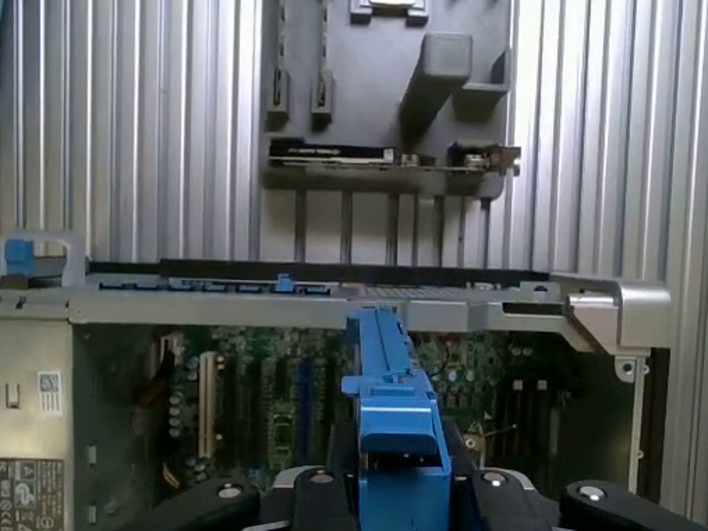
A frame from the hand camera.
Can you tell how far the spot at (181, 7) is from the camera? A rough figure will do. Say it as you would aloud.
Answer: forty-six centimetres
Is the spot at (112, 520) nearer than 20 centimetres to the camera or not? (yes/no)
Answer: no
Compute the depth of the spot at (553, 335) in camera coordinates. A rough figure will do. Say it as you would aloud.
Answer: forty-six centimetres
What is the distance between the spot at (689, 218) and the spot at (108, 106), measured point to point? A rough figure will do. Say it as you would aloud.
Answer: fifty-one centimetres
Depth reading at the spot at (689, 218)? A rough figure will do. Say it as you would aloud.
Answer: forty-eight centimetres
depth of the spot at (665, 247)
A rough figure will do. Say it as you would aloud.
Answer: forty-eight centimetres
